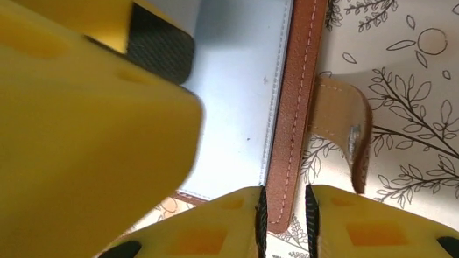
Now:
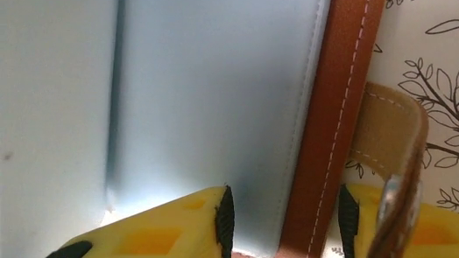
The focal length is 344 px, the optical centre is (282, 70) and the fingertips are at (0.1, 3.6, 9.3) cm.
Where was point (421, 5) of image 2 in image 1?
[383, 30]
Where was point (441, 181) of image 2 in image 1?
[401, 159]
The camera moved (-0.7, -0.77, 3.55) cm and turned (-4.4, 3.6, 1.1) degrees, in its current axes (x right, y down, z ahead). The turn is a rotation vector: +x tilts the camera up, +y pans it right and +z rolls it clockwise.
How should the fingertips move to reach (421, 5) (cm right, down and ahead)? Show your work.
In image 1: (383, 30)
Lens distortion: small
Without the rotation = (383, 30) rotated by (4.4, -3.6, -1.1) degrees = (360, 2)
Parallax in x = 360 − 421 = -61 px
Pixels from centre = 360 − 282 = 78 px
Depth = (focal length × move right − pixels from centre × move ahead) ÷ parallax = (344 × (-0.7) − 78 × 3.55) ÷ (-61) = (-240.8 − 276.9) ÷ (-61) = -517.7 ÷ (-61) = 8.5 cm
Right of the camera = (x − centre x) × depth ÷ focal length = (421 − 282) × 8.5 ÷ 344 = 3.4 cm
Down from the camera = (y − centre y) × depth ÷ focal length = (5 − 70) × 8.5 ÷ 344 = -1.6 cm
From the fingertips = (right, down, depth) − fingertips = (3.4, -1.6, 8.5) − (0.1, 3.6, 9.3) = (3.3, -5.2, -0.8) cm
Between the fingers? no
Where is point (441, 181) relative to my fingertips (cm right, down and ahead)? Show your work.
In image 1: (401, 159)
Lens distortion: small
Without the rotation = (401, 159) rotated by (4.4, -3.6, -1.1) degrees = (377, 128)
Parallax in x = 377 − 441 = -64 px
Pixels from centre = 377 − 282 = 95 px
Depth = (focal length × move right − pixels from centre × move ahead) ÷ parallax = (344 × (-0.7) − 95 × 3.55) ÷ (-64) = (-240.8 − 337.25) ÷ (-64) = -578.05 ÷ (-64) = 9.0 cm
Right of the camera = (x − centre x) × depth ÷ focal length = (441 − 282) × 9.0 ÷ 344 = 4.2 cm
Down from the camera = (y − centre y) × depth ÷ focal length = (181 − 70) × 9.0 ÷ 344 = 2.9 cm
From the fingertips = (right, down, depth) − fingertips = (4.2, 2.9, 9.0) − (0.1, 3.6, 9.3) = (4.1, -0.7, -0.3) cm
Between the fingers? maybe
